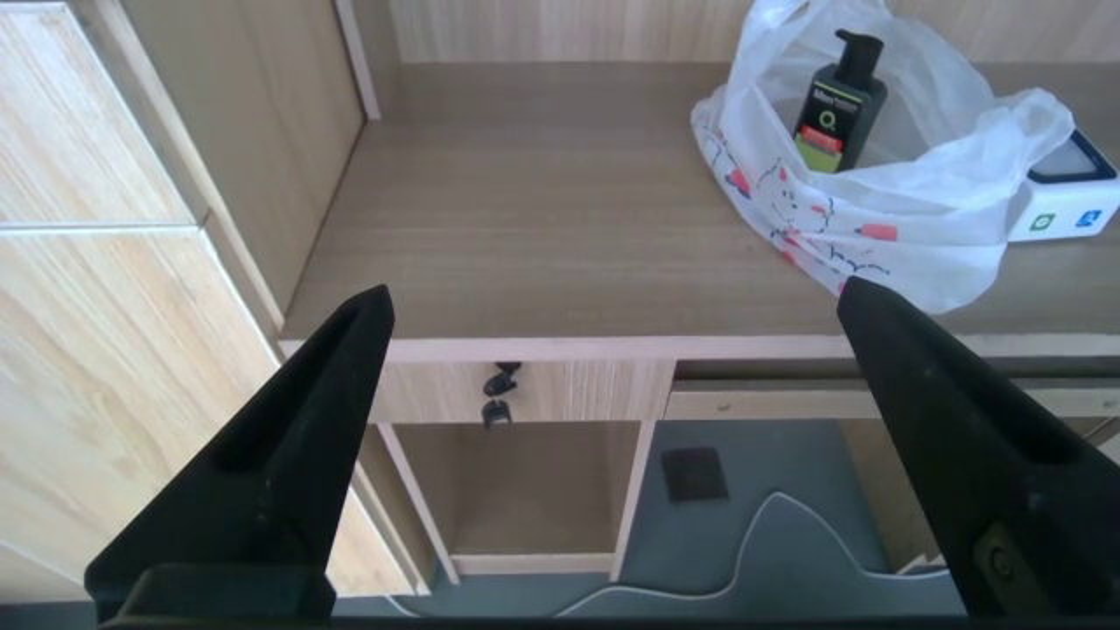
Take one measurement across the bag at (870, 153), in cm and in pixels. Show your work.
Physical span: about 26.3 cm
Edge pixels: (730, 76), (1012, 231)
Span in the image = sqrt((1012 - 730)^2 + (231 - 76)^2) = 322 px
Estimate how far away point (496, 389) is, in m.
0.488
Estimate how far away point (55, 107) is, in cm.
29.7
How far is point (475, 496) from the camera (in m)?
0.976
